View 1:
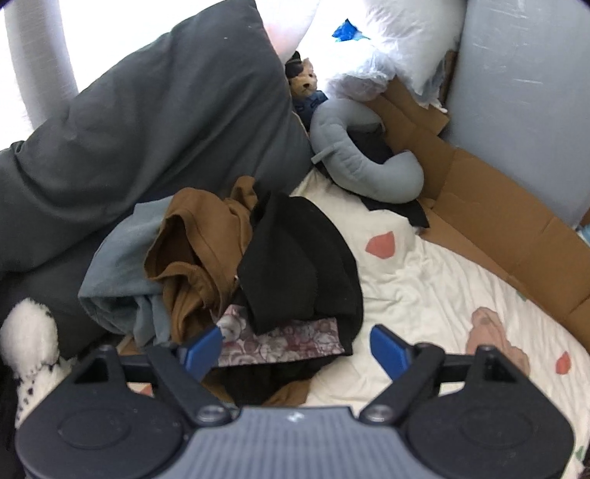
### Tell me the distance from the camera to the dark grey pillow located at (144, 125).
37.5 cm.

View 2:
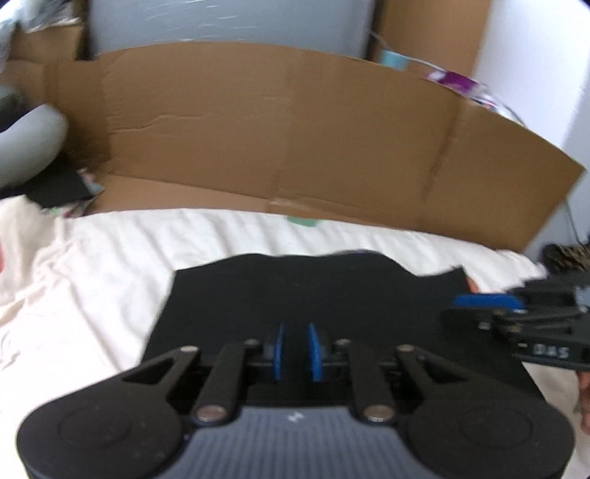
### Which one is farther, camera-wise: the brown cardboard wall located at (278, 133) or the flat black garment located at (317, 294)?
The brown cardboard wall.

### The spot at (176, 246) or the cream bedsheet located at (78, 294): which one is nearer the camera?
The cream bedsheet located at (78, 294).

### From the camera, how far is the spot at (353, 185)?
38.4 cm.

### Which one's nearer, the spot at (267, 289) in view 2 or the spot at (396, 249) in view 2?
The spot at (267, 289) in view 2.

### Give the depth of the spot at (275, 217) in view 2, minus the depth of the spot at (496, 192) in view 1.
-21.2 cm.

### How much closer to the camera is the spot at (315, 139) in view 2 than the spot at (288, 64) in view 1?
21.6 cm.

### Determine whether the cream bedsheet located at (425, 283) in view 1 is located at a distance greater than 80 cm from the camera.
No.

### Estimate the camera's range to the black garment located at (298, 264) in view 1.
39.0 cm.

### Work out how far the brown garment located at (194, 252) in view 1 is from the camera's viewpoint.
36.6 cm.

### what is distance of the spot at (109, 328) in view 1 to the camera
38.3 cm.

